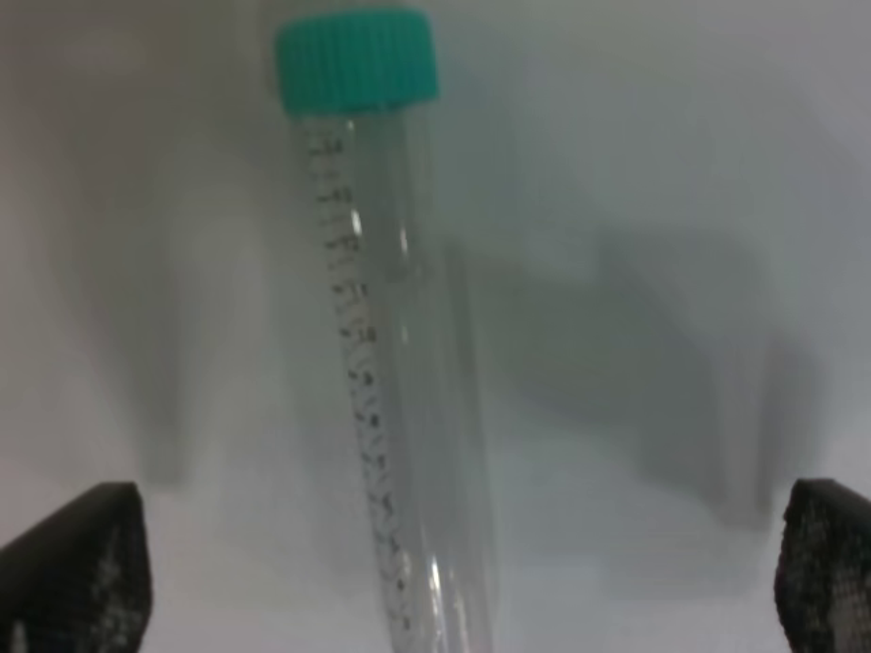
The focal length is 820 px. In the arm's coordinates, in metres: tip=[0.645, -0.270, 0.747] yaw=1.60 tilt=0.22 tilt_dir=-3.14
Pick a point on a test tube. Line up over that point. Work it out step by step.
Test tube: at (388, 342)
Where the gripper would land: (459, 491)
Error right in the picture ≈ -0.011 m
Error up in the picture ≈ 0.025 m
Picture right, in the arm's axes = (cos(yaw), sin(yaw)) = (cos(1.60), sin(1.60)) = (-0.029, 1.000)
Picture up, in the arm's axes = (-sin(yaw), cos(yaw)) = (-1.000, -0.029)
Move = error right * picture right + error up * picture up = -0.011 * (-0.029, 1.000) + 0.025 * (-1.000, -0.029) = (-0.025, -0.012) m
Target = tip + move = (0.645, -0.270) + (-0.025, -0.012) = (0.620, -0.282) m
Distance to move = sqrt((-0.025)^2 + (-0.012)^2) = 0.028 m
Lined up before moving (within 0.02 m)? 0.028 >= 0.02, so no
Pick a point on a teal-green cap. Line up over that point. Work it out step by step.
Teal-green cap: at (357, 61)
Where the gripper would land: (459, 491)
Error right in the picture ≈ -0.015 m
Error up in the picture ≈ 0.068 m
Picture right, in the arm's axes = (cos(yaw), sin(yaw)) = (cos(1.60), sin(1.60)) = (-0.029, 1.000)
Picture up, in the arm's axes = (-sin(yaw), cos(yaw)) = (-1.000, -0.029)
Move = error right * picture right + error up * picture up = -0.015 * (-0.029, 1.000) + 0.068 * (-1.000, -0.029) = (-0.068, -0.017) m
Target = tip + move = (0.645, -0.270) + (-0.068, -0.017) = (0.577, -0.287) m
Distance to move = sqrt((-0.068)^2 + (-0.017)^2) = 0.070 m
Lined up before moving (within 0.02 m)? 0.070 >= 0.02, so no
